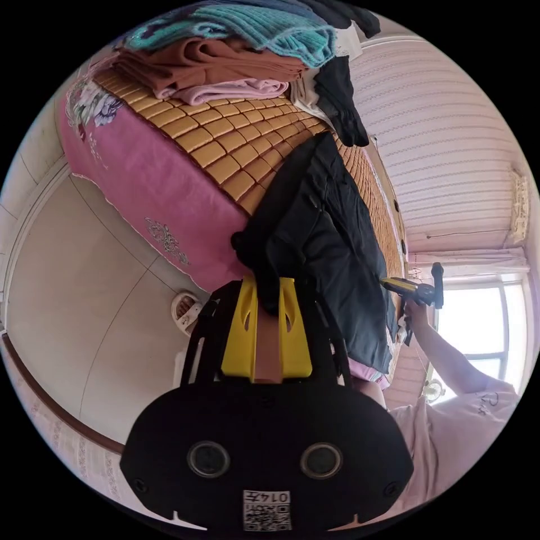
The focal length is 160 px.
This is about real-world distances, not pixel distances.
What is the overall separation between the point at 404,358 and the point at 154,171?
2.277 meters

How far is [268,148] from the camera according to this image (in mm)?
173

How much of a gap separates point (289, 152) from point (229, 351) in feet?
0.874

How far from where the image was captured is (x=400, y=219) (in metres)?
1.322

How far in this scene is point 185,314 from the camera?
53.6 cm

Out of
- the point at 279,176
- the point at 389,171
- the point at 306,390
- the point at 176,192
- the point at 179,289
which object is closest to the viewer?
the point at 306,390

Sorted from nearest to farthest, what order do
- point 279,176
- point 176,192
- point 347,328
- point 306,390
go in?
point 306,390, point 176,192, point 279,176, point 347,328

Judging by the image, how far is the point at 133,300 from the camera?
1.394 ft

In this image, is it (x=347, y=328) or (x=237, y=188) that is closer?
(x=237, y=188)

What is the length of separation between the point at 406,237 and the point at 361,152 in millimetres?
1762

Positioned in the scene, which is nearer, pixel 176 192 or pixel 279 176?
pixel 176 192

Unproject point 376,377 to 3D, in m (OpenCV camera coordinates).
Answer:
(0.512, 0.500, 0.584)

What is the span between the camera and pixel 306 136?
235 millimetres

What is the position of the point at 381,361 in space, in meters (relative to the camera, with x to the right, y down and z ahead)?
(0.397, 0.313, 0.446)

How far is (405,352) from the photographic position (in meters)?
1.316

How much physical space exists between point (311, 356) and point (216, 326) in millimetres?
49

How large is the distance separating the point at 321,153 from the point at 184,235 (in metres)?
0.253

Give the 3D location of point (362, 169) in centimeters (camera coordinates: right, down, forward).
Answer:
(34.9, -41.3, 47.0)

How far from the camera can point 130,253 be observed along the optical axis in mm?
422

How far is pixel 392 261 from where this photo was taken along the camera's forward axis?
2.237ft

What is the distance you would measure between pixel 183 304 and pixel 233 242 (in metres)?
0.508

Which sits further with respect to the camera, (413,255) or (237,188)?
(413,255)

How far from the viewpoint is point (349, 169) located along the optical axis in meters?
0.365
